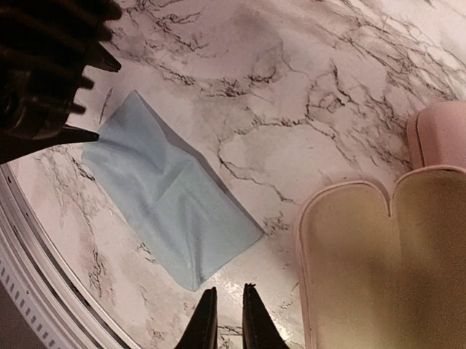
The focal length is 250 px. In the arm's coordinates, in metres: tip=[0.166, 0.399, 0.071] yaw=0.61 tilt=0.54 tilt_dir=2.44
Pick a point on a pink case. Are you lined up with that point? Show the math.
Pink case: at (437, 129)
Where the gripper would land: (243, 261)
Offset right in the image ≈ 0.115 m
Offset up in the image ≈ 0.076 m
Image right, in the arm's axes = (cos(yaw), sin(yaw)) = (cos(0.61), sin(0.61)) = (0.820, 0.573)
Image up, in the arm's axes = (-sin(yaw), cos(yaw)) = (-0.573, 0.820)
Move = offset right × image right + offset up × image up = 0.115 × (0.820, 0.573) + 0.076 × (-0.573, 0.820) = (0.051, 0.128) m
Target = tip + move = (0.166, 0.399) + (0.051, 0.128) = (0.217, 0.527) m
Distance to move = √(0.051² + 0.128²) = 0.138 m
Lined up (within 0.02 m)? 0.138 ≥ 0.02, so no
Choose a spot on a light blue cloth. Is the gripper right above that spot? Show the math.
Light blue cloth: at (190, 225)
Where the gripper would land: (243, 261)
Offset right in the image ≈ -0.033 m
Offset up in the image ≈ 0.023 m
Image right, in the arm's axes = (cos(yaw), sin(yaw)) = (cos(0.61), sin(0.61)) = (0.820, 0.573)
Image up, in the arm's axes = (-sin(yaw), cos(yaw)) = (-0.573, 0.820)
Move = offset right × image right + offset up × image up = -0.033 × (0.820, 0.573) + 0.023 × (-0.573, 0.820) = (-0.040, 0.000) m
Target = tip + move = (0.166, 0.399) + (-0.040, 0.000) = (0.126, 0.399) m
Distance to move = √((-0.040)² + 0.000²) = 0.040 m
Lined up (within 0.02 m)? 0.040 ≥ 0.02, so no
